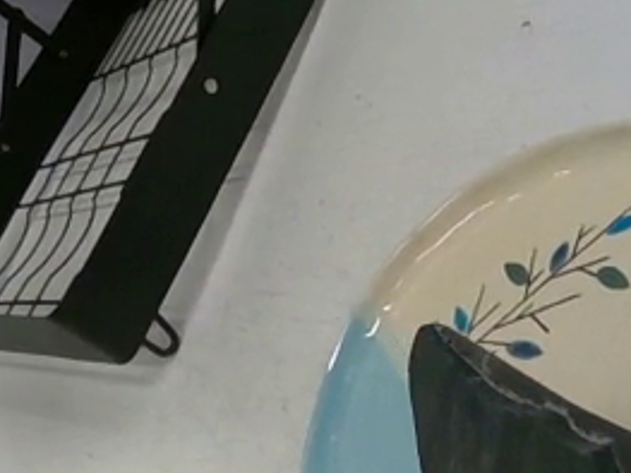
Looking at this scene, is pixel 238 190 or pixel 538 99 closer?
pixel 538 99

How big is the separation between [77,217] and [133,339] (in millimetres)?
184

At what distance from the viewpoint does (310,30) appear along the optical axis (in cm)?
56.4

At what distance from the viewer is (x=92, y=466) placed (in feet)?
1.612

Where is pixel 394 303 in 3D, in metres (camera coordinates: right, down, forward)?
(0.030, 0.027, 0.380)

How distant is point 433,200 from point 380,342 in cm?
7.0

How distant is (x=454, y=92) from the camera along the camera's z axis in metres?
0.436

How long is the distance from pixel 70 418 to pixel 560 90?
0.322m

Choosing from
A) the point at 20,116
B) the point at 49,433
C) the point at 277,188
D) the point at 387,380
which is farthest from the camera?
the point at 20,116

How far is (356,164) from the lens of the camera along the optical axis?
0.462 metres

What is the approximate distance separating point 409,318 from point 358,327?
0.022 metres

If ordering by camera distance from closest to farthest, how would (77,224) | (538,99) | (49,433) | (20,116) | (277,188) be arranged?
(538,99) < (277,188) < (49,433) < (77,224) < (20,116)

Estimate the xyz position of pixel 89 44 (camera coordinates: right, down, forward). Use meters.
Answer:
(-0.188, -0.160, 0.766)

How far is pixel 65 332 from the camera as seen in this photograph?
457 mm

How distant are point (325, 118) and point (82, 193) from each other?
0.219 metres

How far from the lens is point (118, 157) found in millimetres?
634

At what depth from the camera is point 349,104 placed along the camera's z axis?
0.493 metres

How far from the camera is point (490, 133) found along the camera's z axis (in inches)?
15.97

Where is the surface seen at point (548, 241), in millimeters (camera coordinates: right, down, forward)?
(80, 2, 343)

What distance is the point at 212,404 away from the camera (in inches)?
17.45

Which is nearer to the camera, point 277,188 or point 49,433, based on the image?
point 277,188

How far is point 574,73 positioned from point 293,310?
0.158 metres

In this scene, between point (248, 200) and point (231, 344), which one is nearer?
point (231, 344)
